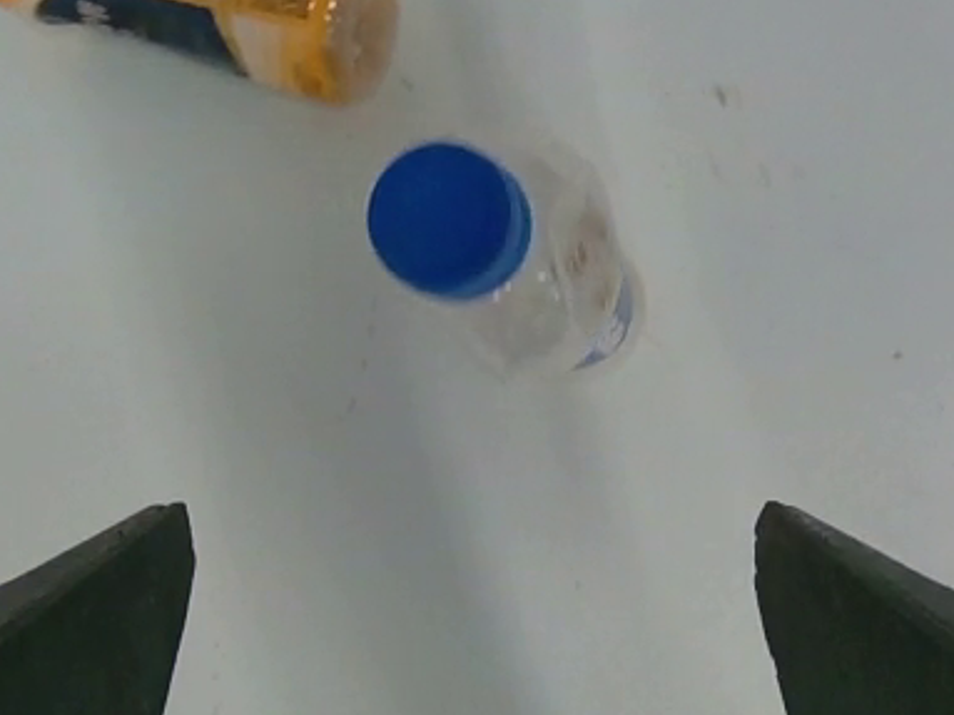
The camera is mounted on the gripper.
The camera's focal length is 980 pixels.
<question>A graduated filter darkens the photo progressively toward its bottom edge. Which of the blue cap at 447,210 or the yellow bottle at 285,6 gets darkened more?
[a] the yellow bottle [b] the blue cap</question>
<answer>[b]</answer>
<question>To get the yellow bottle at 285,6 sliding toward the blue cap at 447,210, which side of it do I hit, left or right, camera view?
[a] left [b] right</question>
<answer>[a]</answer>
<question>Looking at a transparency of this image from the side where it reads correctly, is the yellow bottle at 285,6 to the right or left?
[a] right [b] left</question>
<answer>[b]</answer>
<question>If a depth image from this camera shows near things brighter, would the yellow bottle at 285,6 appear brighter than the blue cap at 447,210?
[a] yes [b] no</question>
<answer>[b]</answer>
<question>Sorting objects by depth in ascending order, with depth measured from the camera, which comes last, the yellow bottle at 285,6 or the blue cap at 447,210?
[a] the blue cap [b] the yellow bottle</question>
<answer>[b]</answer>
